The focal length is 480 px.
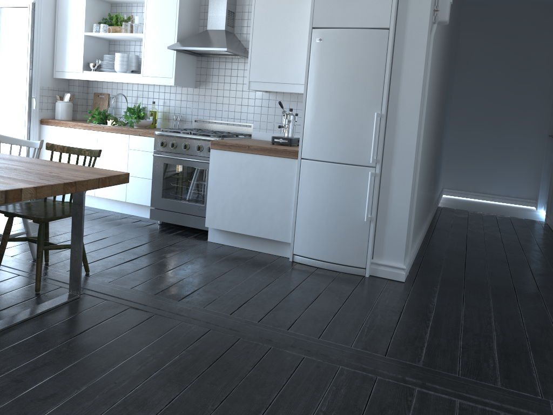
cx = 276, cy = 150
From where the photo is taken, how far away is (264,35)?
161 inches

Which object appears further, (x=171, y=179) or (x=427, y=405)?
(x=171, y=179)

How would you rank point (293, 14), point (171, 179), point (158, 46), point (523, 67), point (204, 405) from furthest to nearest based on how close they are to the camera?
point (523, 67) → point (158, 46) → point (171, 179) → point (293, 14) → point (204, 405)

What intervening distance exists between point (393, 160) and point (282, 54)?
132 cm

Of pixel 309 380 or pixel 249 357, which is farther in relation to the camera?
pixel 249 357

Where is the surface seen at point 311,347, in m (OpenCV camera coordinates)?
(0.17, 0.98, 2.38)

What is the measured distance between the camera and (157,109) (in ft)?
17.0

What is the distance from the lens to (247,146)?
3840 millimetres

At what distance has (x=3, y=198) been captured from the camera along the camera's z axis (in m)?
2.12

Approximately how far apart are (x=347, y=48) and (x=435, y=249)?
215 cm

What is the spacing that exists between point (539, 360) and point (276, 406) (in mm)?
1457

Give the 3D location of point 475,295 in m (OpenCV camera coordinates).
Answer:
(1.39, 1.01, 3.32)

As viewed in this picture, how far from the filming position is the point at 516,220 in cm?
622

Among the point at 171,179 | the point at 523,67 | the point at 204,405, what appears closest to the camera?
the point at 204,405

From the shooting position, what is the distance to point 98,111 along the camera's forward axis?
4.94m

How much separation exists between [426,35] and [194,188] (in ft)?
7.61

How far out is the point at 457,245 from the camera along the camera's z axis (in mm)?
4650

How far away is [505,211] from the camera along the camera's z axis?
7009 millimetres

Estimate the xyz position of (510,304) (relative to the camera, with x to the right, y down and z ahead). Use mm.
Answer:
(1573, 1033, 3196)

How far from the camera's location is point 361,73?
11.3 feet

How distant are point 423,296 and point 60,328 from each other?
2.23 meters

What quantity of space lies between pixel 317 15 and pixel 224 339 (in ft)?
7.71
